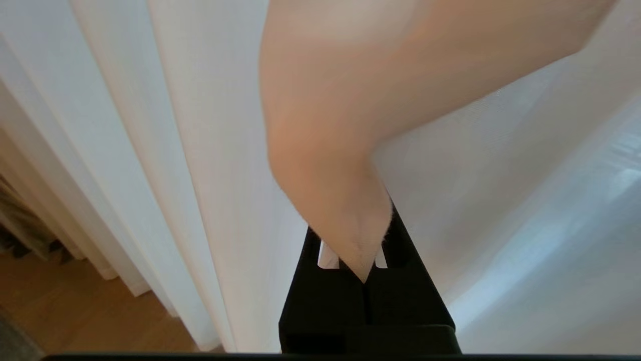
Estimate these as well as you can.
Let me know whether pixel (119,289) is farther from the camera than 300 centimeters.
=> No
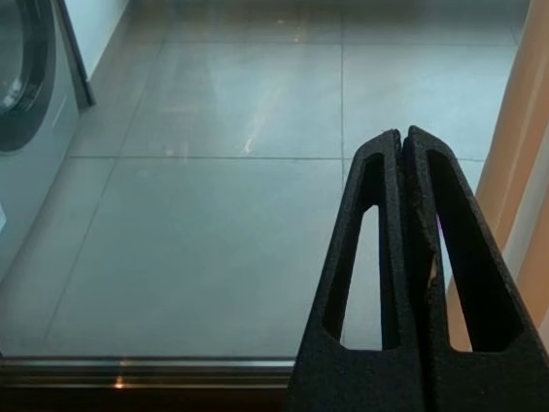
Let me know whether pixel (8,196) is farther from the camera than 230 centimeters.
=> No
